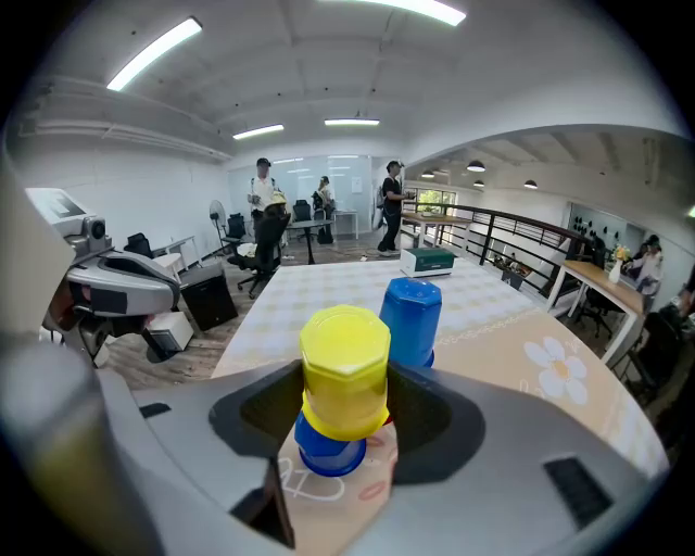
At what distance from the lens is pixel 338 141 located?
3.460m

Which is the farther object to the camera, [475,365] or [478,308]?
[478,308]

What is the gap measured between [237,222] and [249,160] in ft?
5.842

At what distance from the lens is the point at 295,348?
10.55 inches

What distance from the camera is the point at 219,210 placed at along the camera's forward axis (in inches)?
130.21

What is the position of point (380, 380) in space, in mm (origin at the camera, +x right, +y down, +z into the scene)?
(21, 60, 92)

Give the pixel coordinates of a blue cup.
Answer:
(325, 455)

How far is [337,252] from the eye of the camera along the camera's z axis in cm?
323.7

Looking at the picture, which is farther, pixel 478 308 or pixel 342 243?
pixel 342 243

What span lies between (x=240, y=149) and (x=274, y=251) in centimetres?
423.1

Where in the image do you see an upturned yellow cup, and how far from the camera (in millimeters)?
(343, 369), 82 millimeters

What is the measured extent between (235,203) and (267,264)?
12.810 feet

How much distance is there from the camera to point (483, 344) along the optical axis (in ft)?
0.791

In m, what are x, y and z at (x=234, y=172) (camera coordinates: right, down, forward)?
(-3.204, -3.166, 3.619)

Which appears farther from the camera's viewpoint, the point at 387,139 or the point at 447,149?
the point at 387,139

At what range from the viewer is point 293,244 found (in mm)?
3997

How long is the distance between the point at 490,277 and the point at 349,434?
646 millimetres

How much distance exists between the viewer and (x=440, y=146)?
2475 mm

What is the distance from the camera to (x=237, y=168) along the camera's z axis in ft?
11.769
